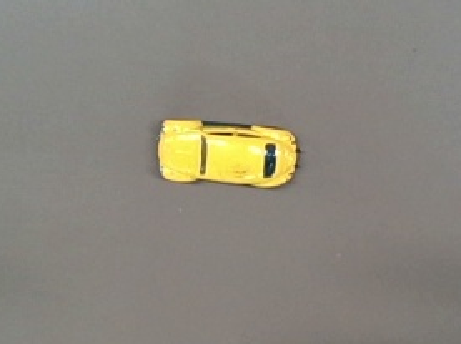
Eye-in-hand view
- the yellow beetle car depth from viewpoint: 478 mm
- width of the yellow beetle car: 46 mm
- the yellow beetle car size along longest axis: 107 mm
